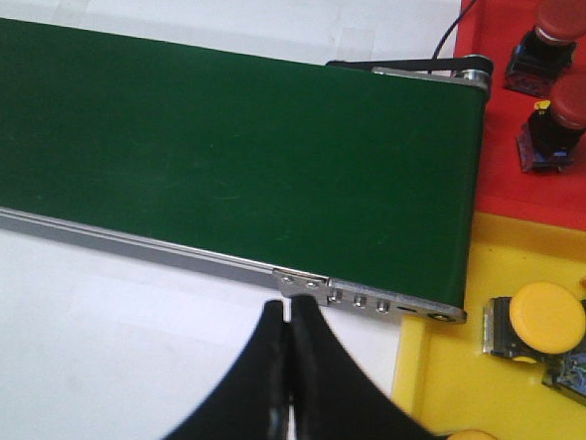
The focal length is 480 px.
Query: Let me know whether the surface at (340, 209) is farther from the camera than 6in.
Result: yes
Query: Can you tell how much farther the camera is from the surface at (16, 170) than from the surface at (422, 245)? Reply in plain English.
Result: Close to 1.8in.
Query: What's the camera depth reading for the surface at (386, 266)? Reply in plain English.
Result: The depth is 11.3in.
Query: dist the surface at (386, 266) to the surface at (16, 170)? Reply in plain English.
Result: roughly 10.1in
